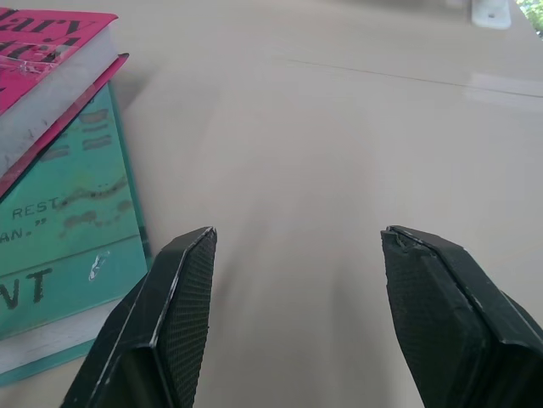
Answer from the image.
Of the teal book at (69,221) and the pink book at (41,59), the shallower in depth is the teal book.
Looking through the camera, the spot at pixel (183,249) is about 7.9 centimeters away.
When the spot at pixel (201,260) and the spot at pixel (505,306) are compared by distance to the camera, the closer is the spot at pixel (505,306).
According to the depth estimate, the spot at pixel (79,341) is 13.2 centimeters from the camera.
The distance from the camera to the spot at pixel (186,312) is 7.1 centimeters.
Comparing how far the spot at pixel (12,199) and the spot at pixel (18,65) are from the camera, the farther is the spot at pixel (18,65).
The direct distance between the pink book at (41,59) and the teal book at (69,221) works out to 10.8 centimeters.
